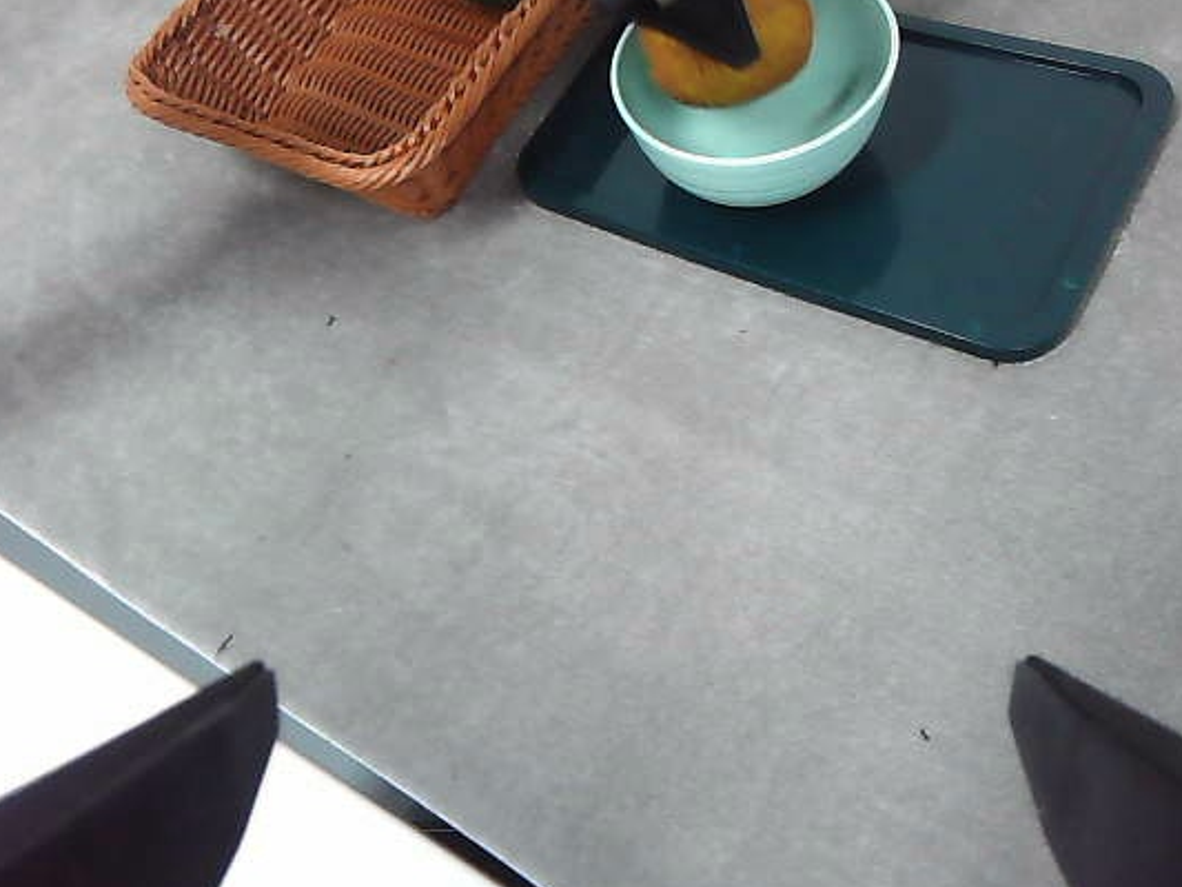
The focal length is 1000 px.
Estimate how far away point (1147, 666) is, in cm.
33.5
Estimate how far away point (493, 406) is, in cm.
43.4
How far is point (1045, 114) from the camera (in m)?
0.442
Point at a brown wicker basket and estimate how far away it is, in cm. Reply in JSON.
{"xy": [327, 54], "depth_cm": 55.0}
